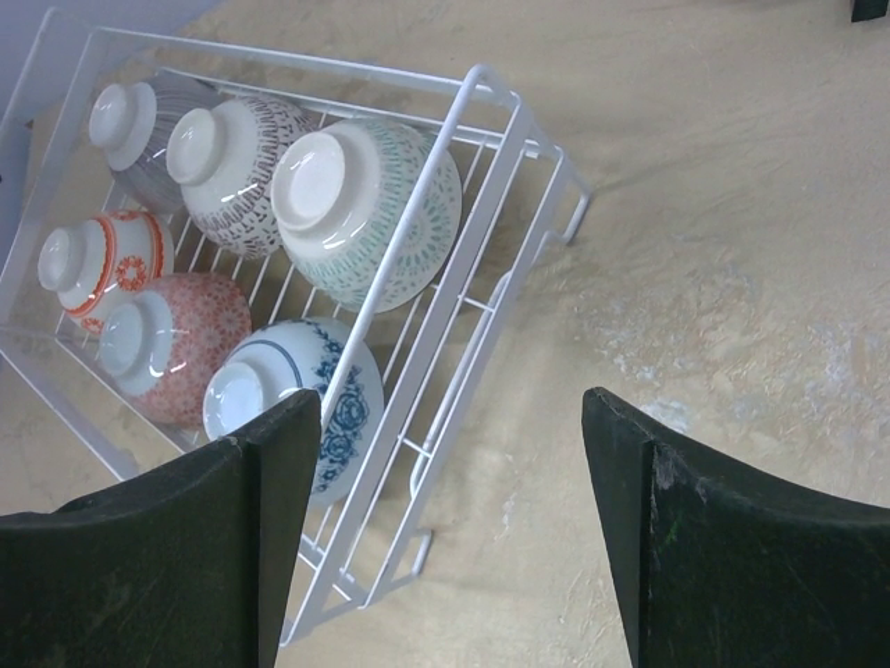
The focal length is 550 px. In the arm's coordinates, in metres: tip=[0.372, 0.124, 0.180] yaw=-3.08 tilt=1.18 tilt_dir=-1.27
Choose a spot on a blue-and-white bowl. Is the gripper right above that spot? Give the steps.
Blue-and-white bowl: at (292, 355)
Spot straight below the gripper: (611, 428)
Error right in the picture ~ -0.145 m
Error up in the picture ~ 0.040 m
Picture right, in the arm's axes = (cos(yaw), sin(yaw)) = (cos(-3.08), sin(-3.08)) = (-0.998, -0.062)
Picture up, in the arm's axes = (-sin(yaw), cos(yaw)) = (0.062, -0.998)
Move = error right * picture right + error up * picture up = -0.145 * (-0.998, -0.062) + 0.040 * (0.062, -0.998) = (0.147, -0.031) m
New position = tip + move = (0.372, 0.124) + (0.147, -0.031) = (0.519, 0.093) m
Distance to move = sqrt(0.147**2 + (-0.031)**2) = 0.150 m
Lined up (within 0.02 m)? 0.150 >= 0.02, so no
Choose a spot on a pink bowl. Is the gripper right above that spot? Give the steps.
Pink bowl: at (164, 341)
Spot straight below the gripper: (611, 428)
Error right in the picture ~ -0.249 m
Error up in the picture ~ 0.058 m
Picture right, in the arm's axes = (cos(yaw), sin(yaw)) = (cos(-3.08), sin(-3.08)) = (-0.998, -0.062)
Picture up, in the arm's axes = (-sin(yaw), cos(yaw)) = (0.062, -0.998)
Move = error right * picture right + error up * picture up = -0.249 * (-0.998, -0.062) + 0.058 * (0.062, -0.998) = (0.252, -0.042) m
New position = tip + move = (0.372, 0.124) + (0.252, -0.042) = (0.624, 0.082) m
Distance to move = sqrt(0.252**2 + (-0.042)**2) = 0.255 m
Lined up (within 0.02 m)? 0.255 >= 0.02, so no
